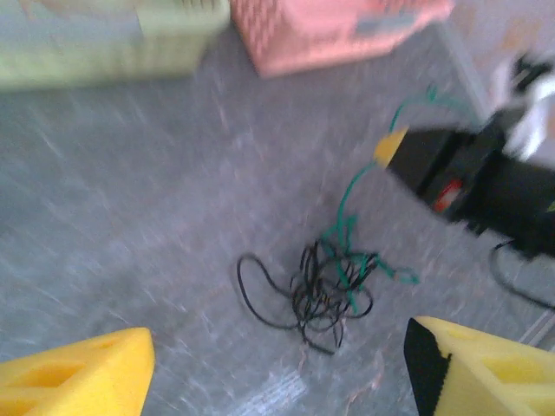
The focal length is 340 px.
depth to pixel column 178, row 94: 12 in
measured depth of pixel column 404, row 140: 11 in
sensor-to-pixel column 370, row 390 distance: 12 in
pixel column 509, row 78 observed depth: 9 in
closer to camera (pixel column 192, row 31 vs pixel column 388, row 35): Pixel column 192, row 31
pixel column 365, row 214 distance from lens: 14 in
